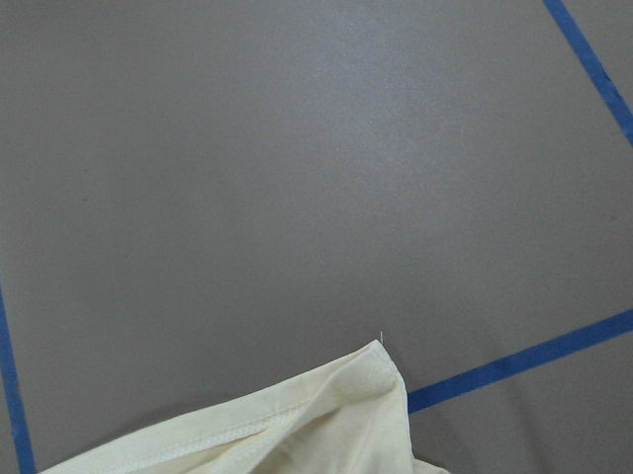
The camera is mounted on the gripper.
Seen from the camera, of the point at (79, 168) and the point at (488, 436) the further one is the point at (79, 168).
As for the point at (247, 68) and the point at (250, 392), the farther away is the point at (247, 68).
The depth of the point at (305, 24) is 31.0 cm.
